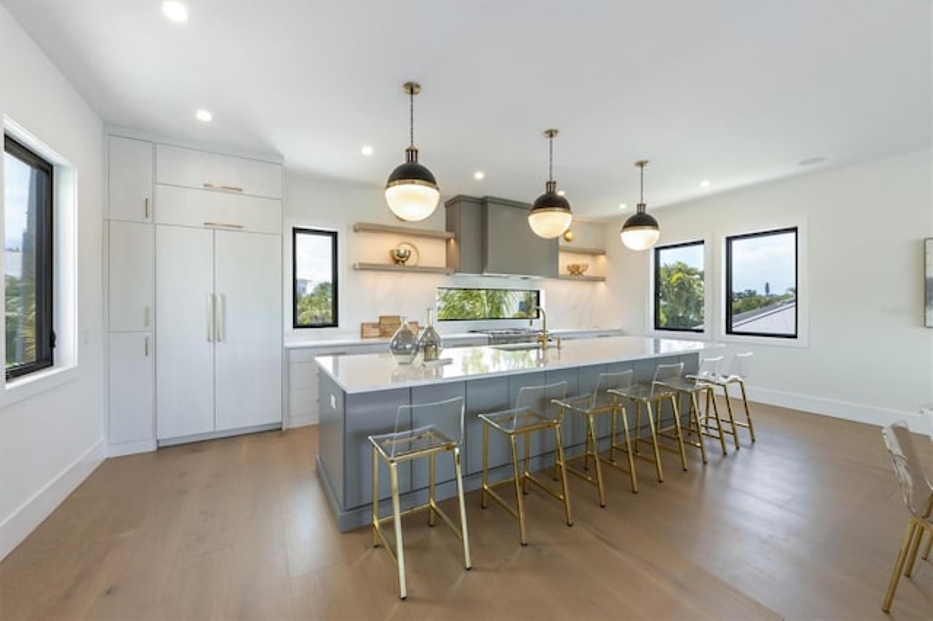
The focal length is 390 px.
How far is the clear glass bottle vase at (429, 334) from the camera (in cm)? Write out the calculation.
Edge pixels: (426, 310), (439, 357)
Actual size ≈ 34.1 cm
Size in the image = √((439 − 426)² + (357 − 310)²) = 49 px
Depth = focal length × actual size ÷ size in the image = 390 × 34.1 ÷ 49 = 271.4 cm
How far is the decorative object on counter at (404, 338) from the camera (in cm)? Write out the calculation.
Edge pixels: (404, 317), (404, 364)
Actual size ≈ 30.9 cm
Size in the image = 364 − 317 = 47 px
Depth = focal length × actual size ÷ size in the image = 390 × 30.9 ÷ 47 = 256.4 cm
